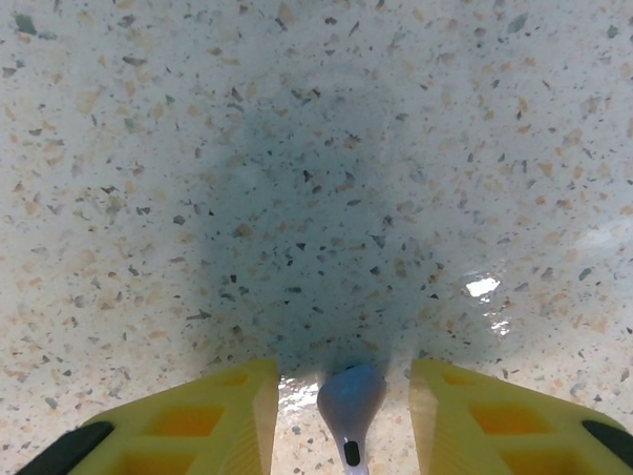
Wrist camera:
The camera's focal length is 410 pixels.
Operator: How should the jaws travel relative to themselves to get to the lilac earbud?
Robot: 1 millimetre to the right, then 1 millimetre down, then 4 millimetres back.
